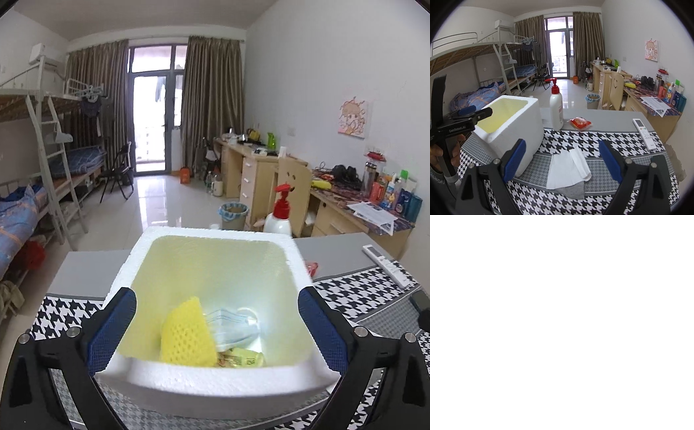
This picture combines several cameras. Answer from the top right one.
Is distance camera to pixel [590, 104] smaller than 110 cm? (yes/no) no
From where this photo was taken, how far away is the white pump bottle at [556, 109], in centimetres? 34 cm
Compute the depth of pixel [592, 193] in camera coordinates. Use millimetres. 186 mm
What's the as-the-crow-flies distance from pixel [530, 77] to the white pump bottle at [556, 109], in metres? 3.28 m
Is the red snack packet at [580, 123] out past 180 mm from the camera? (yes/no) yes
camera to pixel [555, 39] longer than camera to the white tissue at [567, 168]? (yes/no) yes
